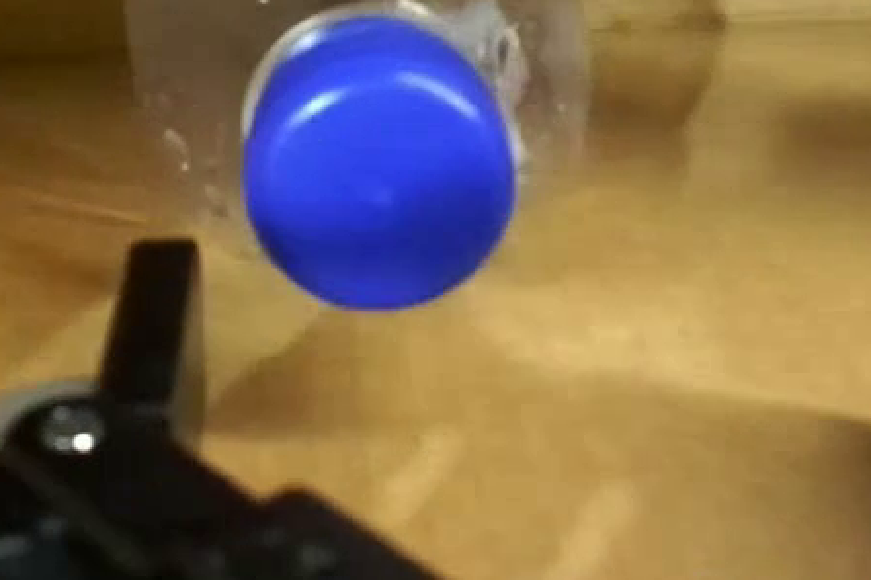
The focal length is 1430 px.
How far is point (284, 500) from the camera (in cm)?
9.9
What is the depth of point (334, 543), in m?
0.094
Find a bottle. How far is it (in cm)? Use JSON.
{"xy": [358, 34], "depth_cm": 15.7}
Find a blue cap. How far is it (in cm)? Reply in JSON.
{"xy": [373, 161], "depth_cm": 15.1}
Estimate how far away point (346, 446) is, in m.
0.172
